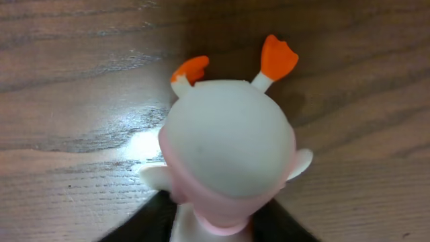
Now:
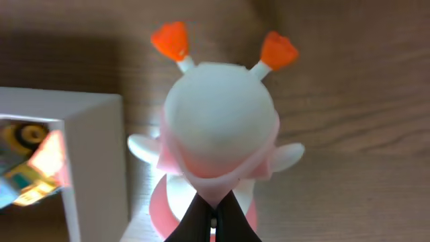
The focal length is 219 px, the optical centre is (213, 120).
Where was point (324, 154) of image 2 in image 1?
[321, 169]
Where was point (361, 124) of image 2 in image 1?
[406, 99]
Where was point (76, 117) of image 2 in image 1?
out of view
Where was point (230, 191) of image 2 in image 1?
on the gripper
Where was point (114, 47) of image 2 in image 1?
out of view
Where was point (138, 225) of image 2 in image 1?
out of view
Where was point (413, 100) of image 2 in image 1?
out of view
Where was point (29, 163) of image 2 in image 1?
out of view
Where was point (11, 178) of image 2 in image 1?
out of view
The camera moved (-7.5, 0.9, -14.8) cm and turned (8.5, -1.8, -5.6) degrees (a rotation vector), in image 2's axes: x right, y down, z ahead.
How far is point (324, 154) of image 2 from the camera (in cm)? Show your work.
Same point in image 1: (321, 169)
Lens distortion: small
With the camera's turn undone = (321, 169) rotated by (-8.5, 1.8, 5.6) degrees = (328, 217)
Shift in y = 217 - 154 = 63 px
Pixels from centre = 217 - 120 = 97 px
Depth = (focal length · move down - pixels from centre · move ahead) / shift = (219 · 0.9 - 97 · (-14.8)) / 63 = (197.1 - (-1435.6)) / 63 = 1632.7 / 63 = 25.9 cm
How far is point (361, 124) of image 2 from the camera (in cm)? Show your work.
Same point in image 1: (406, 99)
Lens distortion: small
With the camera's turn undone = (406, 99) rotated by (-8.5, 1.8, 5.6) degrees = (419, 151)
Shift in x = 419 - 361 = 58 px
Pixels from centre = 419 - 213 = 206 px
Depth = (focal length · move right - pixels from centre · move ahead) / shift = (219 · (-7.5) - 206 · (-14.8)) / 58 = (-1642.5 - (-3048.8)) / 58 = 1406.3 / 58 = 24.2 cm
